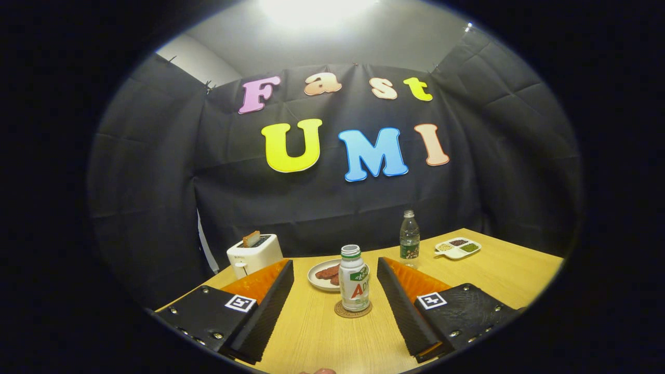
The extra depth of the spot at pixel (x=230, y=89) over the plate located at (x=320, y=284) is 362 mm.
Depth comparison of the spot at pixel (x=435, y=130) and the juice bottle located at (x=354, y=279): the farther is the spot at pixel (x=435, y=130).
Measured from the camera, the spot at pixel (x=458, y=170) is 810 mm away.
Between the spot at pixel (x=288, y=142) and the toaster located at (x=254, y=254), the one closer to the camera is the toaster located at (x=254, y=254).
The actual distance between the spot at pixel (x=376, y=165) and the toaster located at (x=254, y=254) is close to 687 mm.
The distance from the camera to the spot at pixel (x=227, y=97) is 787 mm.
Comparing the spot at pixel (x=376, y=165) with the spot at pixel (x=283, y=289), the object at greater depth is the spot at pixel (x=376, y=165).
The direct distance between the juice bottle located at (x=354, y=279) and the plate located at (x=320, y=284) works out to 240 mm.
